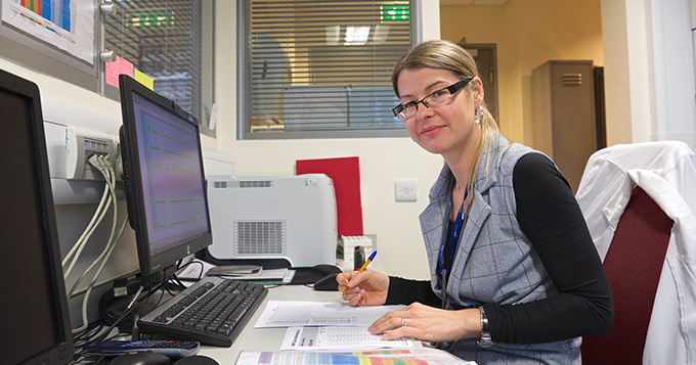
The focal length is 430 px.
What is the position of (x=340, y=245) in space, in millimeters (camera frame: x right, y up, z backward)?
(-36, -299, -2012)

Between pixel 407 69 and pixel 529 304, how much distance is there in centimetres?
61

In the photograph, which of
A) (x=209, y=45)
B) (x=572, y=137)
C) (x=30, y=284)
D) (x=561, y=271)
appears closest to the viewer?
(x=30, y=284)

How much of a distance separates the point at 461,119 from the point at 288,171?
1.36m

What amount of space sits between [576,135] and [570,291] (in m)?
3.58

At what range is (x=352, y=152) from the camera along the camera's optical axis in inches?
88.7

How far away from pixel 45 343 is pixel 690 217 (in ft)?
3.81

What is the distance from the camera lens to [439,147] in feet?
3.43

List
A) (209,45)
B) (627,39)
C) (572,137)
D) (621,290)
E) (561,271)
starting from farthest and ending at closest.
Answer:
(572,137), (627,39), (209,45), (621,290), (561,271)

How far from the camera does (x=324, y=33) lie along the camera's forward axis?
239 centimetres

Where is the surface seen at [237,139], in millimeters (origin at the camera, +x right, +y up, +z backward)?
(-589, 230, -2283)

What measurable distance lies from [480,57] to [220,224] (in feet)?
12.5

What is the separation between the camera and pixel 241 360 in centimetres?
68

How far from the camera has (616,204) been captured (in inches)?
43.6

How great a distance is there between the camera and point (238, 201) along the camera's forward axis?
1596 millimetres

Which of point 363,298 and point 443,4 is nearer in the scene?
point 363,298

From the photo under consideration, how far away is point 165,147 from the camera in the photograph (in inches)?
39.2

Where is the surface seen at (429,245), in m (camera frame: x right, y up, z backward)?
(0.22, -0.17, -1.13)

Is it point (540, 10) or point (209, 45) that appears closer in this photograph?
point (209, 45)

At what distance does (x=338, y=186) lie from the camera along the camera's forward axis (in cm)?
219

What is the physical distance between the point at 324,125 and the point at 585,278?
1.71m

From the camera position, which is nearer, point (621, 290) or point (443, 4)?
point (621, 290)

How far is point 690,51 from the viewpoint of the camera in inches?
103
